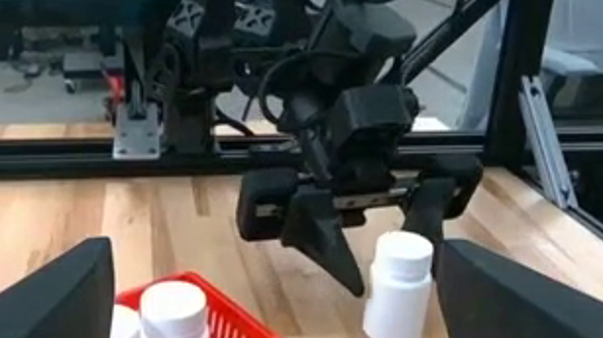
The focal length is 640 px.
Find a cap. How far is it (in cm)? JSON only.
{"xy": [173, 299], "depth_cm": 34.5}
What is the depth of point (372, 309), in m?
0.429
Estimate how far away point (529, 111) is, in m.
0.687
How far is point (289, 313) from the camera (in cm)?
45.8
